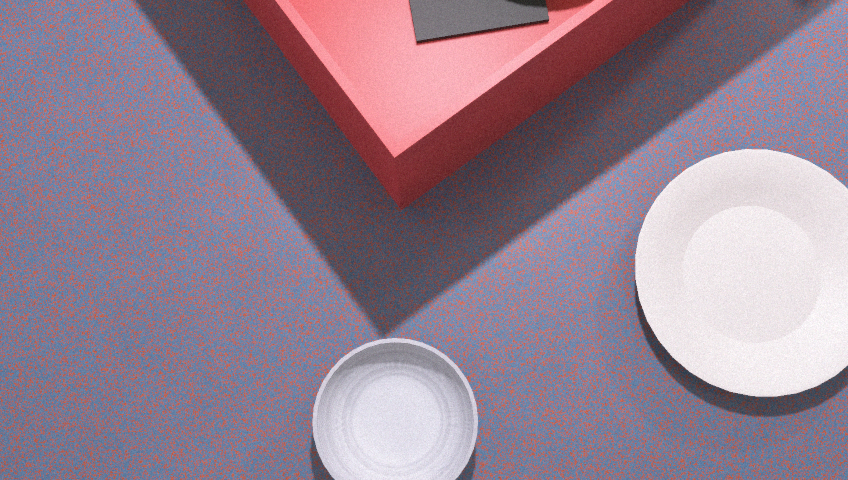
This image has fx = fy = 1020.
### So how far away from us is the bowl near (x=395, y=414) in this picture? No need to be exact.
roughly 75 cm

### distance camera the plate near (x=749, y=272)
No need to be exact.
roughly 76 cm

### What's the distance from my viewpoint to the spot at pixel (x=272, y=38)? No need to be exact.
roughly 80 cm

